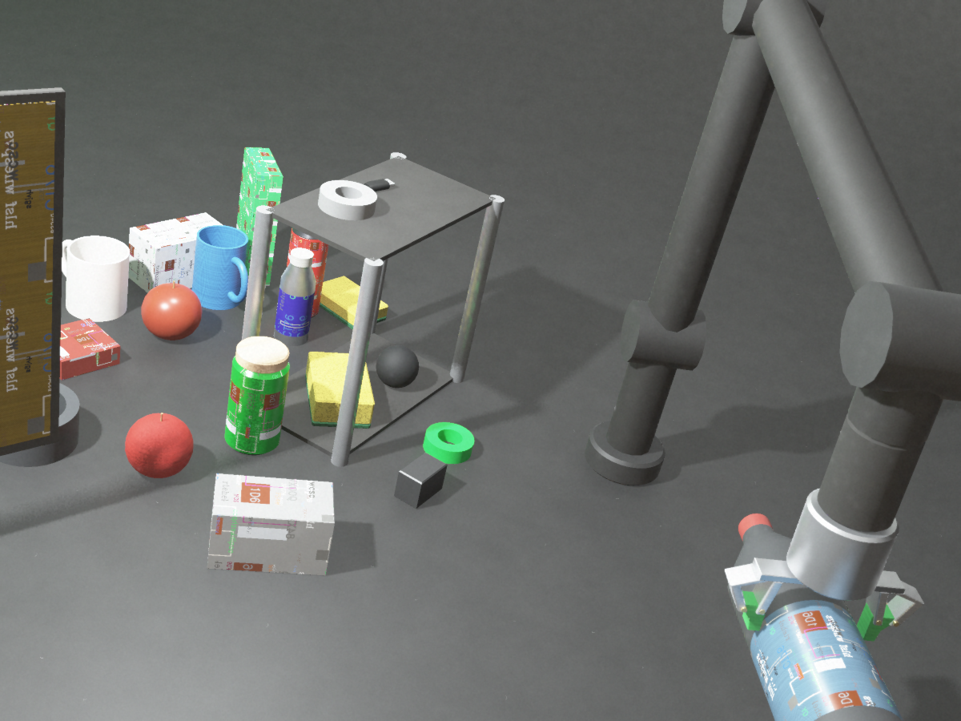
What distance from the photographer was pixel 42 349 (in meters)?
1.140

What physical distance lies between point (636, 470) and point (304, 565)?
45.8cm

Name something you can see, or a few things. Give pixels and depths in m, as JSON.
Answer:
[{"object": "mug", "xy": [220, 267], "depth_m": 1.647}, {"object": "ball", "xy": [397, 366], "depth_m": 1.558}]

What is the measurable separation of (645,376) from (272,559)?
50.2 cm

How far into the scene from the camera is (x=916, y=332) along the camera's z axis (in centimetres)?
81.3

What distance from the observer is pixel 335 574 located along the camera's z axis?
1.279 meters

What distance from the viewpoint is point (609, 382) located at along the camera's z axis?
1728 mm

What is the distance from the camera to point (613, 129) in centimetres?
264.9

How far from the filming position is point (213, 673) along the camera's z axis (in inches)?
44.60

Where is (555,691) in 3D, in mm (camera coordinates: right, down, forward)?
(75, 330, 1200)

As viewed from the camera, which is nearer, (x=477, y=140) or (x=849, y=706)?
(x=849, y=706)

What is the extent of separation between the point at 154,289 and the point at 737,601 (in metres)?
0.929

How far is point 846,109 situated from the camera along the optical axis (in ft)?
3.387

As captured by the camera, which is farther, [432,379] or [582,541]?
[432,379]

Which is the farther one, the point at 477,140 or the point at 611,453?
the point at 477,140

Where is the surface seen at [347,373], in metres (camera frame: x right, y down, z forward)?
(-0.151, 0.015, 1.372)

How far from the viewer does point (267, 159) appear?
1713 millimetres

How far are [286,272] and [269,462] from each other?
0.981ft
